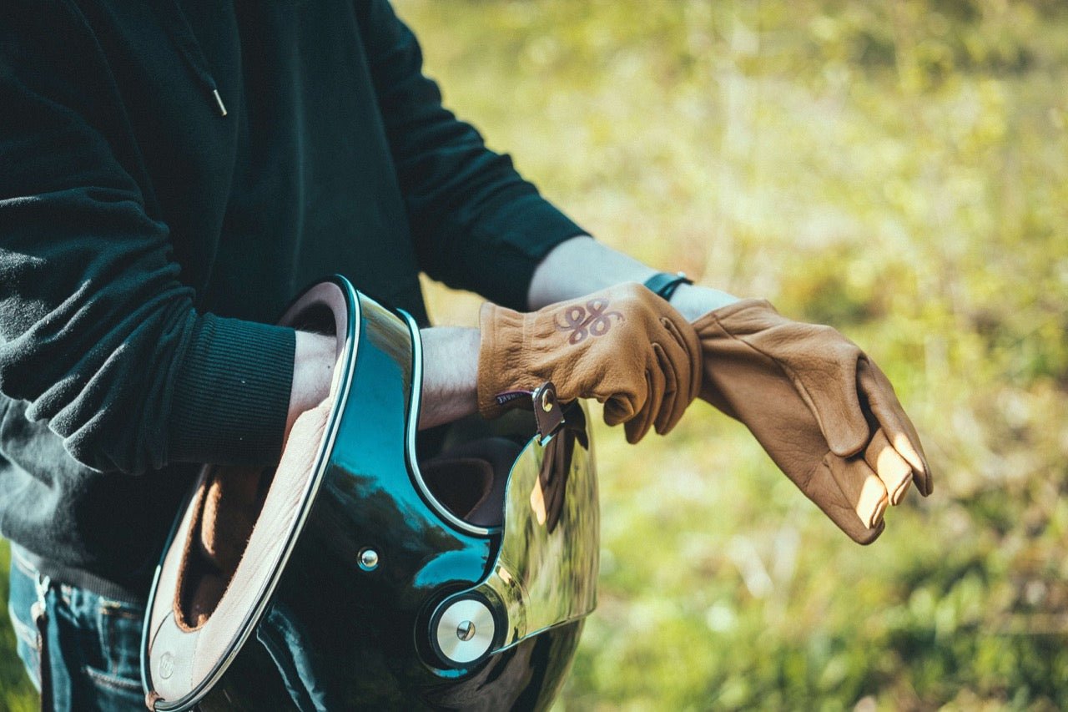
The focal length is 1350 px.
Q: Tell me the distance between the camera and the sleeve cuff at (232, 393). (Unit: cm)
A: 90.2
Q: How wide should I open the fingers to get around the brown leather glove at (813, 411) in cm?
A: 10.0
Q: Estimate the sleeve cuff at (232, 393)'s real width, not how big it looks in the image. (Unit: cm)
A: 9.9
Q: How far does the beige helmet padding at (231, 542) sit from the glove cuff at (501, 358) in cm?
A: 24.4
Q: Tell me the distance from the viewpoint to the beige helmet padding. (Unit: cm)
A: 99.1
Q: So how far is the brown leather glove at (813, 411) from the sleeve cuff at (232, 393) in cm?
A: 41.1
